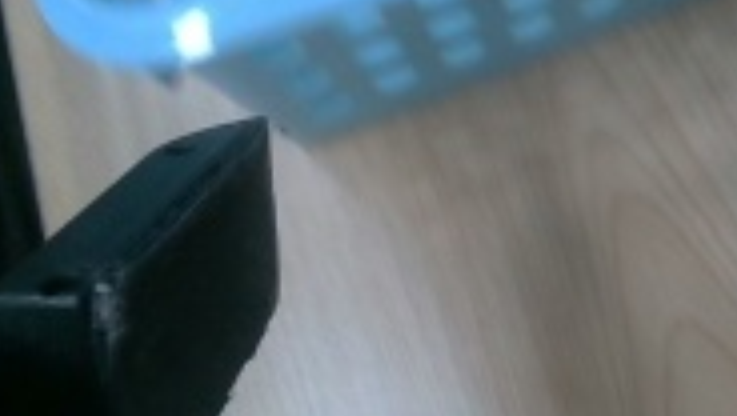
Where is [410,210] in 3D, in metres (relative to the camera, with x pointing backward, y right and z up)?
(-0.196, 0.010, 0.000)

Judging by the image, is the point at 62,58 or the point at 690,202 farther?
the point at 62,58

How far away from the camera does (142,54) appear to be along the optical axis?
12.3 cm

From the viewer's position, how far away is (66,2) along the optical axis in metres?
0.128

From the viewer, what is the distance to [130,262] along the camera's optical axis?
0.074m

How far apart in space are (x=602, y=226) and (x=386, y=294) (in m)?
0.049

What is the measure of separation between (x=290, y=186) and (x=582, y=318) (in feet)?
0.237

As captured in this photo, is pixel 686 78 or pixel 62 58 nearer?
pixel 686 78

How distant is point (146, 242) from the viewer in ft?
0.252

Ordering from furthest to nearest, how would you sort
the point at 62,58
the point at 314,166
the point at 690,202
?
the point at 62,58, the point at 314,166, the point at 690,202

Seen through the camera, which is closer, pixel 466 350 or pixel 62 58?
pixel 466 350

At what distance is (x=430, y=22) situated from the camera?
155mm

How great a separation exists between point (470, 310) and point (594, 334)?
0.088ft

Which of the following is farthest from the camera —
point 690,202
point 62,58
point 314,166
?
point 62,58

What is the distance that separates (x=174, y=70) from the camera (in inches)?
4.88

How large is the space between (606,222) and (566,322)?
0.023 m

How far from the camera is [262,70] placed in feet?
0.499

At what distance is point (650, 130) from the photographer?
18.5 cm

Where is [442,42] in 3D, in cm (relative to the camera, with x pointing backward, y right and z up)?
(-16.5, 1.4, 3.2)

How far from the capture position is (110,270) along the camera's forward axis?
0.073 m

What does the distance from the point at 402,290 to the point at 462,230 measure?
1.8 centimetres

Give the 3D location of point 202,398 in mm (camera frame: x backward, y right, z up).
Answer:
(-87, -15, -17)

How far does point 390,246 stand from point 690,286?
6.5 cm
